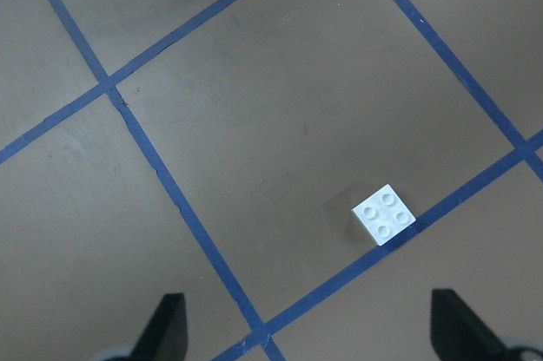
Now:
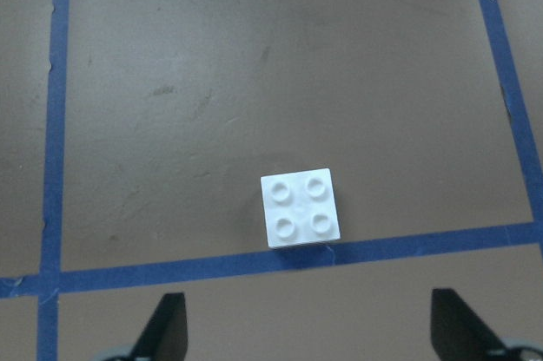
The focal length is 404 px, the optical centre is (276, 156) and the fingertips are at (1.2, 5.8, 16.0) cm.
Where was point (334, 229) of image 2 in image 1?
[410, 216]
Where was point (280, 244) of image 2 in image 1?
[385, 241]
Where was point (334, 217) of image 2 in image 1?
[407, 210]
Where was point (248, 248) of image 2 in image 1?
[363, 251]
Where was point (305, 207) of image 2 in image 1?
[387, 213]
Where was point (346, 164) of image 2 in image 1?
[393, 172]
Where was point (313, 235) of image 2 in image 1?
[401, 226]
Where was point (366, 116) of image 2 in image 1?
[387, 136]
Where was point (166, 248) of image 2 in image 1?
[317, 277]
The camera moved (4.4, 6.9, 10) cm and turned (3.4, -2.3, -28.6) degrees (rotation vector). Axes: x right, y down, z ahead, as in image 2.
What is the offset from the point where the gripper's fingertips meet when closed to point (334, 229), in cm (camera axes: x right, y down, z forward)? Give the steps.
Match in image 1: (410, 216)
Lens distortion: small
Corrected for the turn = (410, 216) rotated by (-3.4, 2.3, 28.6) degrees = (377, 303)
Disparity in y = 303 - 229 = 74 px
Pixels from centre = 303 - 156 = 147 px
Depth = (focal length · move down - pixels from centre · move ahead) / disparity = (404 · 6.9 - 147 · 10) / 74 = (2787.6 - 1470) / 74 = 1317.6 / 74 = 17.8 cm
Right of the camera = (x - centre x) · depth / focal length = (334 - 276) · 17.8 / 404 = 2.6 cm
Down from the camera = (y - centre y) · depth / focal length = (229 - 156) · 17.8 / 404 = 3.2 cm
From the fingertips = (right, down, depth) - fingertips = (2.6, 3.2, 17.8) - (1.2, 5.8, 16.0) = (1.4, -2.6, 1.8) cm
Would closing now pinch that exact spot? no
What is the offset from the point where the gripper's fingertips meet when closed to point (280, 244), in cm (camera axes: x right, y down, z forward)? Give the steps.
Match in image 1: (385, 241)
Lens distortion: small
Corrected for the turn = (385, 241) rotated by (-3.4, 2.3, 28.6) degrees = (342, 314)
Disparity in y = 314 - 244 = 70 px
Pixels from centre = 314 - 156 = 158 px
Depth = (focal length · move down - pixels from centre · move ahead) / disparity = (404 · 6.9 - 158 · 10) / 70 = (2787.6 - 1580) / 70 = 1207.6 / 70 = 17.3 cm
Right of the camera = (x - centre x) · depth / focal length = (280 - 276) · 17.3 / 404 = 0.2 cm
Down from the camera = (y - centre y) · depth / focal length = (244 - 156) · 17.3 / 404 = 3.8 cm
From the fingertips = (right, down, depth) - fingertips = (0.2, 3.8, 17.3) - (1.2, 5.8, 16.0) = (-1.0, -2.0, 1.3) cm
Would closing now pinch that exact spot? no
